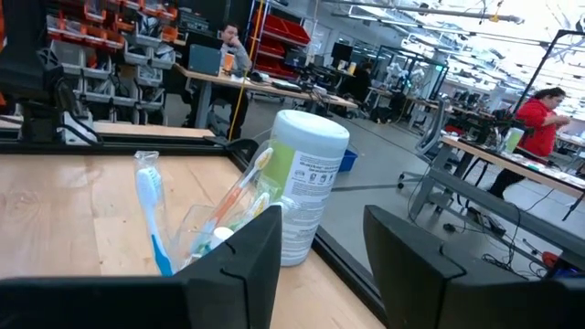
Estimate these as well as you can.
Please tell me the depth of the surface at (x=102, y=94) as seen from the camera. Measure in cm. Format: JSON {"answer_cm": 186.0}
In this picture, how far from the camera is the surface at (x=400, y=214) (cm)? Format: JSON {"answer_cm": 279.1}
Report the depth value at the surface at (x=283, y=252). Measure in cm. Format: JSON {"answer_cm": 42.7}
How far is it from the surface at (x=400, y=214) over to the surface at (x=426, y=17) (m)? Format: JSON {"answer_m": 4.322}
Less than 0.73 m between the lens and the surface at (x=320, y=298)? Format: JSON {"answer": true}
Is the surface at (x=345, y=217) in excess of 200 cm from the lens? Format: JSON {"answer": true}
